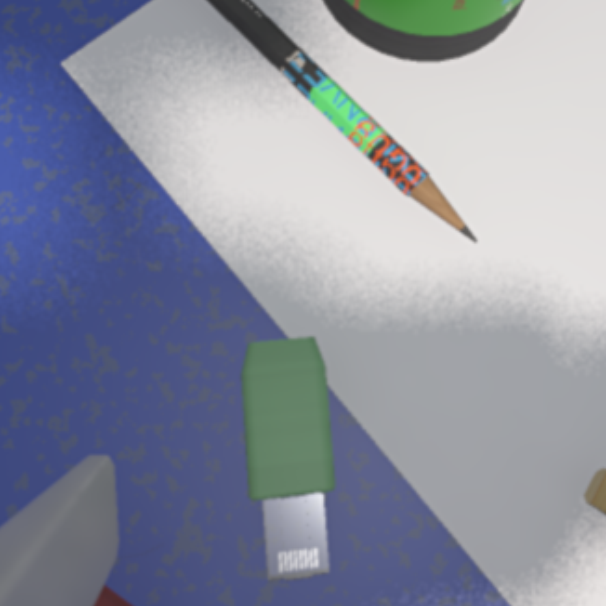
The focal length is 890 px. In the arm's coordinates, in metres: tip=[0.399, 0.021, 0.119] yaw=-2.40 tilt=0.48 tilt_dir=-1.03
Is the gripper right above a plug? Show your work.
Plug: pixel (289, 452)
Going straight down, the gripper lands at: (424, 484)
Error right in the picture ≈ -0.028 m
Error up in the picture ≈ 0.007 m
Picture right, in the arm's axes = (cos(yaw), sin(yaw)) = (cos(-2.40), sin(-2.40)) = (-0.737, -0.675)
Picture up, in the arm's axes = (-sin(yaw), cos(yaw)) = (0.675, -0.737)
Move = error right × picture right + error up × picture up = -0.028 × (-0.737, -0.675) + 0.007 × (0.675, -0.737) = (0.025, 0.014) m
Goal = tip + move = (0.399, 0.021) + (0.025, 0.014) = (0.424, 0.035) m
Distance to move = √(0.025² + 0.014²) = 0.029 m
Lined up (within 0.02 m)? 0.029 ≥ 0.02, so no
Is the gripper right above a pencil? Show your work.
Pencil: pixel (302, 71)
Going straight down, the gripper lands at: (424, 484)
Error right in the picture ≈ -0.029 m
Error up in the picture ≈ 0.088 m
Picture right, in the arm's axes = (cos(yaw), sin(yaw)) = (cos(-2.40), sin(-2.40)) = (-0.737, -0.675)
Picture up, in the arm's axes = (-sin(yaw), cos(yaw)) = (0.675, -0.737)
Move = error right × picture right + error up × picture up = -0.029 × (-0.737, -0.675) + 0.088 × (0.675, -0.737) = (0.081, -0.045) m
Goal = tip + move = (0.399, 0.021) + (0.081, -0.045) = (0.480, -0.024) m
Distance to move = √(0.081² + (-0.045)²) = 0.093 m
Lined up (within 0.02 m)? 0.093 ≥ 0.02, so no
